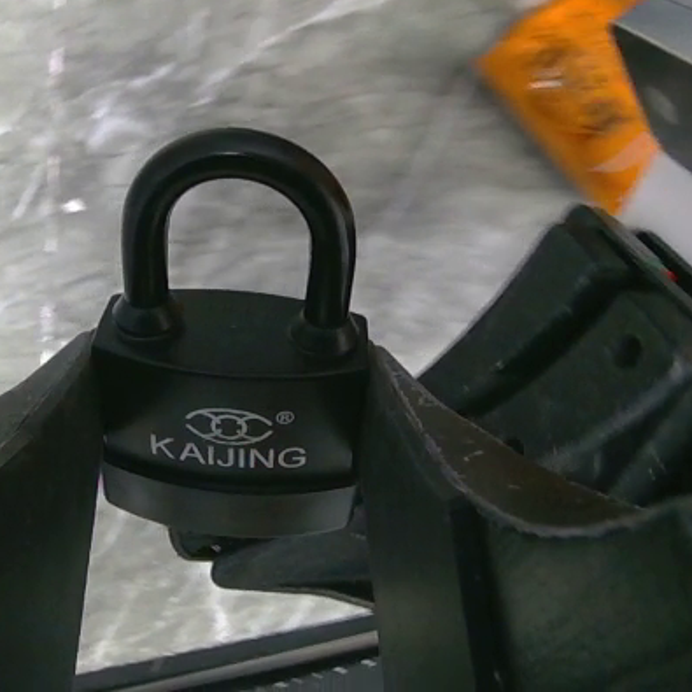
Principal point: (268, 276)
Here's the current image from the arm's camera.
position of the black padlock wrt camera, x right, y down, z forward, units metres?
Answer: (-0.006, 0.021, 0.125)
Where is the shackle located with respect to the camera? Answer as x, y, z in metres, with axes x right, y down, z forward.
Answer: (-0.001, -0.019, 0.112)
